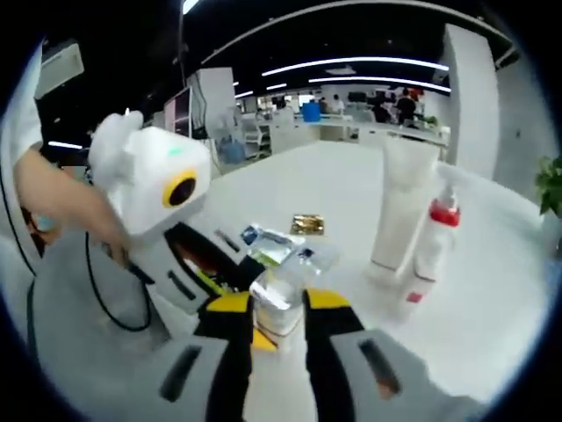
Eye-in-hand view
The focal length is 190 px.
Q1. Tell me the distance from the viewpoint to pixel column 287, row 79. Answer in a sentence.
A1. Measured from the camera, pixel column 287, row 79 is 4527 mm away.

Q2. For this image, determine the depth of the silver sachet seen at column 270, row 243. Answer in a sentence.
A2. Along the camera's viewing axis, the silver sachet seen at column 270, row 243 is 323 mm out.

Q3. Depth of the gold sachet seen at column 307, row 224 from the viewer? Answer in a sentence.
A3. The camera is separated from the gold sachet seen at column 307, row 224 by 359 mm.

